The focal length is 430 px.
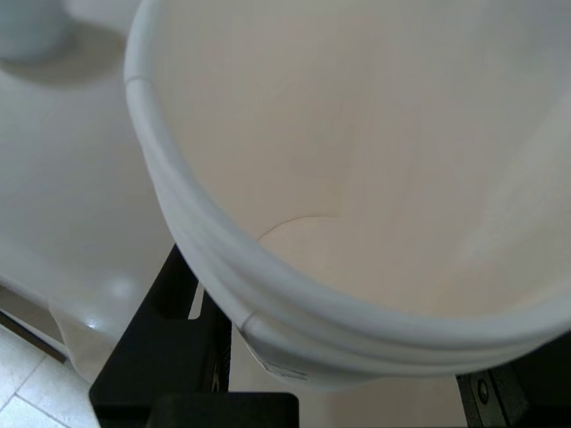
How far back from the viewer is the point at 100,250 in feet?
0.771

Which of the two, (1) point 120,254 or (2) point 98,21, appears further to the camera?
(2) point 98,21

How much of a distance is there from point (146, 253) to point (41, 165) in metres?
0.102

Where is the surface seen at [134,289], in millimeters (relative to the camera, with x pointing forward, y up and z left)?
(221, -39, 77)

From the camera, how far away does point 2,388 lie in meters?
1.074

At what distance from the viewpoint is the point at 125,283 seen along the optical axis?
0.733 ft

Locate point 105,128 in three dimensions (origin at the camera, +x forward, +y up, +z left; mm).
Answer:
(292, 58, 122)

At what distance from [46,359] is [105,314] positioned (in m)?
1.074

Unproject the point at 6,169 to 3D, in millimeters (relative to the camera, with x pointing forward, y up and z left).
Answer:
(270, 28, 174)

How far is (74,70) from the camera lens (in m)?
0.330

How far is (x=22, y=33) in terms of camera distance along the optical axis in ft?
0.956

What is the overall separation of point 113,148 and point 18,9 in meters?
0.108

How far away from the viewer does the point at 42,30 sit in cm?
29.3

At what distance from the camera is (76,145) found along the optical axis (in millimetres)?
283

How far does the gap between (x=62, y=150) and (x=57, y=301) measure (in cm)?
10.8

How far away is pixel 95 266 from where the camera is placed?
22.9cm

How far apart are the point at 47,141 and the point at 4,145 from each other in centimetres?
2.7

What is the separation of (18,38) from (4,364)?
1090 mm

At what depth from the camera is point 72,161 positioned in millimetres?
274

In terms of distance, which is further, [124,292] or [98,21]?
[98,21]
